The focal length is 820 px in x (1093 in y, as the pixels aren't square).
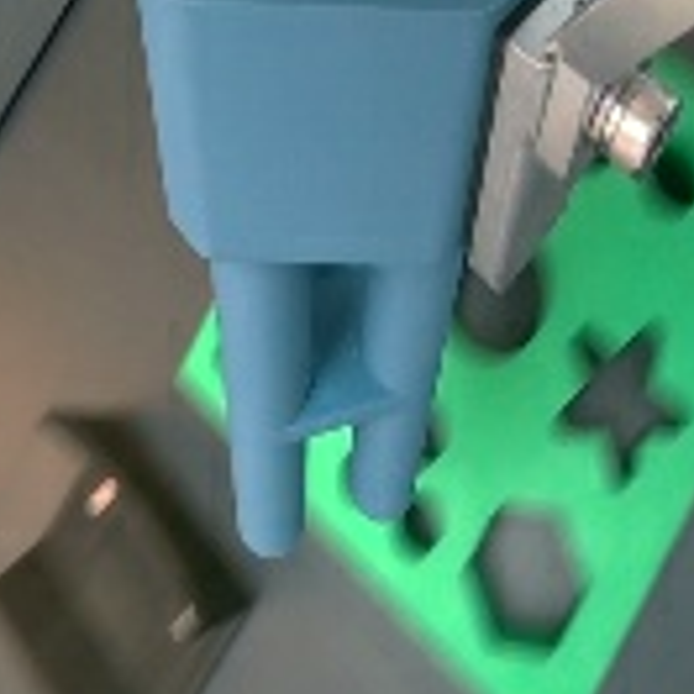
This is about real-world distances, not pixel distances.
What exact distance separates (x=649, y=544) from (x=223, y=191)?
0.971ft

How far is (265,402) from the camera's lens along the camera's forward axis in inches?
6.96

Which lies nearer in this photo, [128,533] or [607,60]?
[607,60]

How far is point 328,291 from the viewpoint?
197mm

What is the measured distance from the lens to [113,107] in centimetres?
51.3

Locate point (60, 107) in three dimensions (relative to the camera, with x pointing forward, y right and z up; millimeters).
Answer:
(523, -188, 118)

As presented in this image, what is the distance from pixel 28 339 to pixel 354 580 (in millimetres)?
238

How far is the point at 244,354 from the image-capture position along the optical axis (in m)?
0.166

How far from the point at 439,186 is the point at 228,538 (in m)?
0.370

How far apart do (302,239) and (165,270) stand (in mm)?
373

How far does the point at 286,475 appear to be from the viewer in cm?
19.9

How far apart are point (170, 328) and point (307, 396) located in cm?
32.2

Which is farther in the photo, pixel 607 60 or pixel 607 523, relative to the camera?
pixel 607 523

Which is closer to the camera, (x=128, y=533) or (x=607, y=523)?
(x=607, y=523)

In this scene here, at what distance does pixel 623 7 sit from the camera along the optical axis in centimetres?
10.4

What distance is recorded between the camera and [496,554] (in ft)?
1.426

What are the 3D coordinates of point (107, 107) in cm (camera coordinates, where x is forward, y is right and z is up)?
(51.4, -15.4, 11.5)

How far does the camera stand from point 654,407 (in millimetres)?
417

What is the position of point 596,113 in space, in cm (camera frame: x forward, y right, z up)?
(11.1, 3.4, 2.4)

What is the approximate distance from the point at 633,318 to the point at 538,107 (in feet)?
0.925

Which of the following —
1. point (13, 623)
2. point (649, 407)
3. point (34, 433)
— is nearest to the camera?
point (649, 407)

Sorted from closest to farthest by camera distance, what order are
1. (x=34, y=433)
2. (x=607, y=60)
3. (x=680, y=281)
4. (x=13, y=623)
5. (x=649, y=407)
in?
(x=607, y=60) → (x=680, y=281) → (x=649, y=407) → (x=13, y=623) → (x=34, y=433)

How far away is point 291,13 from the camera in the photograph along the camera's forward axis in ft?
0.357
